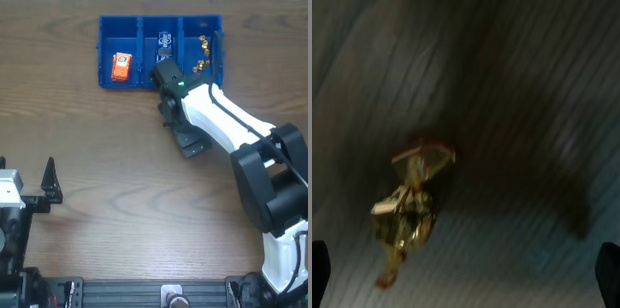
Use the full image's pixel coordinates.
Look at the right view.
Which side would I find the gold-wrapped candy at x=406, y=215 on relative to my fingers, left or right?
Left.
